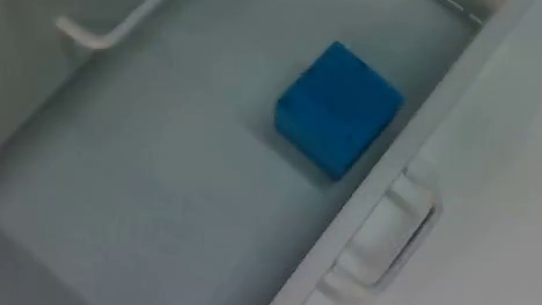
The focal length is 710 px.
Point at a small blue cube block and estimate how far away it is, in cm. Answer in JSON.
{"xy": [339, 104], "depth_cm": 37.6}
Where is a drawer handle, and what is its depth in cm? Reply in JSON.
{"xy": [87, 40], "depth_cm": 31.0}
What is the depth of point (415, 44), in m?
0.452
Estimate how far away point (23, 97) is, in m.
0.321
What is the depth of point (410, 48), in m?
0.452
